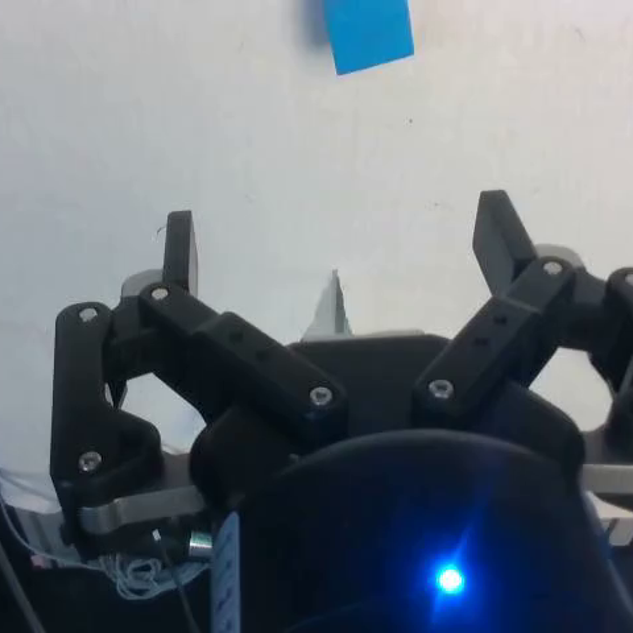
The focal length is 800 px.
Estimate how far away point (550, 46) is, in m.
0.560
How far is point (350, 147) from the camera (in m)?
0.616
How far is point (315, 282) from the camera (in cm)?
71.7
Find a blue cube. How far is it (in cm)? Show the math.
Pixel: (367, 32)
Edges: (329, 38), (411, 26)
Size in pixels = √((411 - 329)² + (38 - 26)²) = 83 px
Real size ≈ 5.1 cm
Distance from the camera = focal length · real size / size in pixels = 800 · 5.1 / 83 = 49.2 cm
